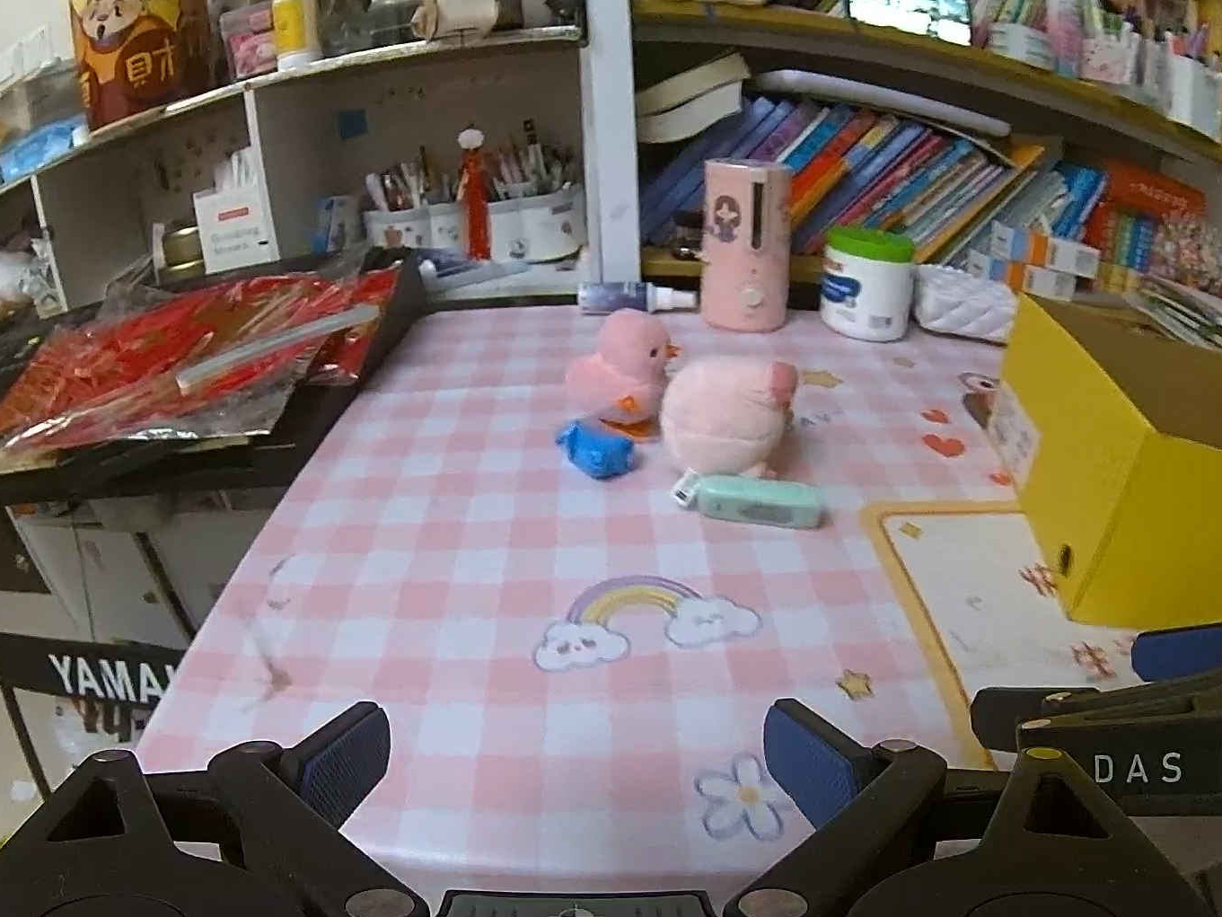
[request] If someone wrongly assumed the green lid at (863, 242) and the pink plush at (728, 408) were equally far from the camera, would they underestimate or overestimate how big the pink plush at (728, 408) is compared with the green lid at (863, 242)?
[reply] overestimate
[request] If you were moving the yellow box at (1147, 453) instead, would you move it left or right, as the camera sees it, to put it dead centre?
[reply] left
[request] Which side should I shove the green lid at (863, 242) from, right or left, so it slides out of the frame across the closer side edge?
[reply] left
